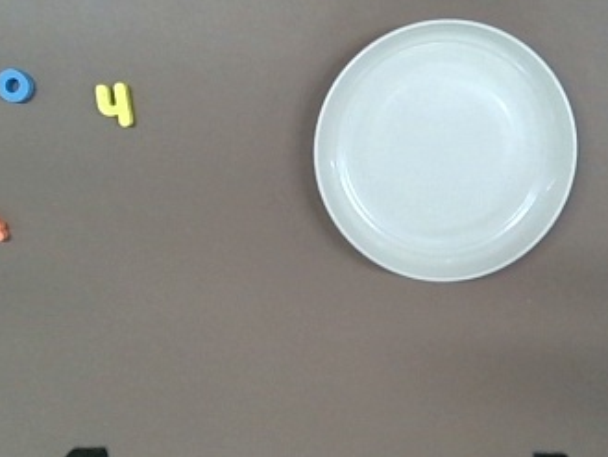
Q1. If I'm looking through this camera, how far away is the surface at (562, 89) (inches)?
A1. 20.1 inches

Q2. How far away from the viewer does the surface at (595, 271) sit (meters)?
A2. 0.562 meters

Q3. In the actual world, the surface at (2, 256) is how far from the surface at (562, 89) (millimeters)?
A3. 461 millimeters

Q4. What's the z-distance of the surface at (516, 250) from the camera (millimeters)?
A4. 545 millimeters

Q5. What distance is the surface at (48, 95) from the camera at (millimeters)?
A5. 574 millimeters

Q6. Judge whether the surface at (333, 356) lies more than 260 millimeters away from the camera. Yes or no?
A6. yes

